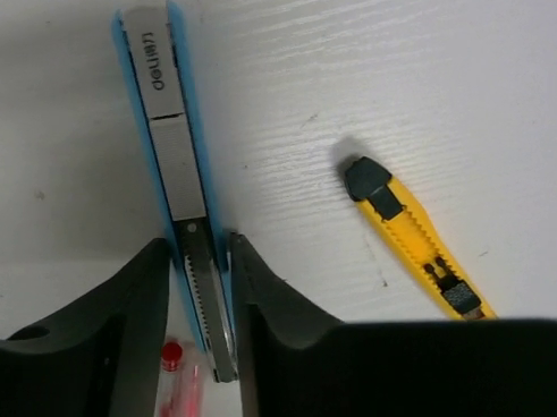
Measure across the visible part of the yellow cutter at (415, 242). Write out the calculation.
Physical span ≈ 1.5 cm
Endpoints: (398, 257), (434, 227)
Span in the image = √((434 - 398)² + (257 - 227)²) = 47 px
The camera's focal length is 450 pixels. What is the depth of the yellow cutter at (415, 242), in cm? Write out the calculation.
Distance from the camera = focal length × physical span / span in the image = 450 × 1.5 / 47 = 14.4 cm
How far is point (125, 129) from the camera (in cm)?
13.2
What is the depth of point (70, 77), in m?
0.124
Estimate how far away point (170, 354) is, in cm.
16.9
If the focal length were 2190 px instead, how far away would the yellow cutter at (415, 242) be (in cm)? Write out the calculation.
Distance from the camera = focal length × physical span / span in the image = 2190 × 1.5 / 47 = 69.9 cm
